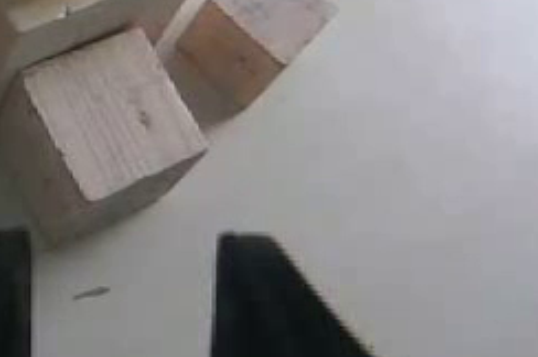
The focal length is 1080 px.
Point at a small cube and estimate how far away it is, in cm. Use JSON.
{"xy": [100, 137], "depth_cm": 35.7}
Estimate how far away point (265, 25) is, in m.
0.407
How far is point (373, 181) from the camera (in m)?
0.436
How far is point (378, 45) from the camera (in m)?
0.470
